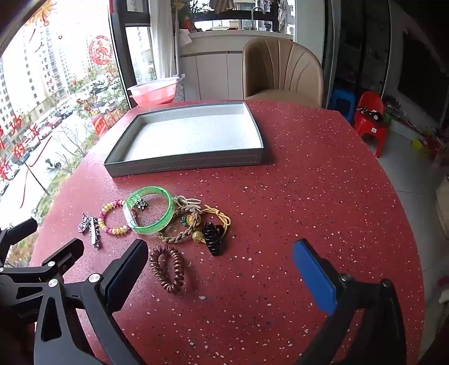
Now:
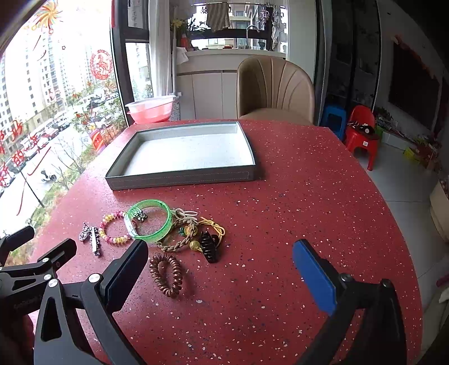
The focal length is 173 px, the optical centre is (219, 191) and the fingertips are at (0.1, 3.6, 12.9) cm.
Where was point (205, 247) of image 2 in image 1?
[209, 239]
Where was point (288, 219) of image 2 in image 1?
[298, 208]
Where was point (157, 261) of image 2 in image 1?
[158, 254]
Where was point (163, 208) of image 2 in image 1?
[164, 195]
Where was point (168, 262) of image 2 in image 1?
[170, 254]
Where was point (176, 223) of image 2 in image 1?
[178, 211]
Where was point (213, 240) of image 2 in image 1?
[218, 231]
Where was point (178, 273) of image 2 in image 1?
[179, 268]
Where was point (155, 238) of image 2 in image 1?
[155, 229]
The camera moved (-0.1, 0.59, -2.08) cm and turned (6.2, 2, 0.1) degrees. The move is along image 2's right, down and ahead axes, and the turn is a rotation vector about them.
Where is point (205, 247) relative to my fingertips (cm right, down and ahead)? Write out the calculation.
In image 1: (209, 239)
Lens distortion: too large to triangulate
Estimated depth ≈ 20.6 cm
Right of the camera ≈ -1.8 cm
Down from the camera ≈ 6.9 cm
From the fingertips = (right, down, depth) − fingertips = (-1.8, 6.9, 20.6) − (0.1, 3.6, 12.9) = (-1.9, 3.3, 7.7) cm
Between the fingers? no
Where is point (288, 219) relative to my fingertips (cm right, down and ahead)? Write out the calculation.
In image 1: (298, 208)
Lens distortion: small
With the camera's turn undone = (298, 208) rotated by (-6.2, -2, -0.1) degrees = (292, 227)
Parallax in y = 227 − 219 = 8 px, too small to triangulate
Estimated depth ≈ 25.4 cm
Right of the camera ≈ 10.7 cm
Down from the camera ≈ 4.3 cm
From the fingertips = (right, down, depth) − fingertips = (10.7, 4.3, 25.4) − (0.1, 3.6, 12.9) = (10.6, 0.7, 12.5) cm
Between the fingers? no
